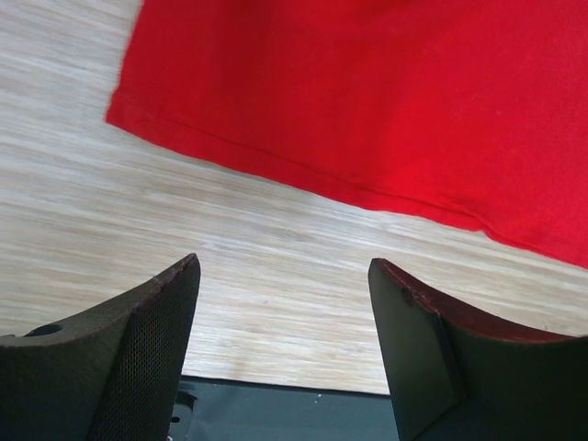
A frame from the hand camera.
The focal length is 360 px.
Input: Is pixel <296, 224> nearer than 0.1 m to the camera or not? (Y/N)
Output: N
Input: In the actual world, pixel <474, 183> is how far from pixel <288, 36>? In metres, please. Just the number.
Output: 0.12
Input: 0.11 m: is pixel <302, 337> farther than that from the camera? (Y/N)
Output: Y
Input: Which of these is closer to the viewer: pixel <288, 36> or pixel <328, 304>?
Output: pixel <288, 36>
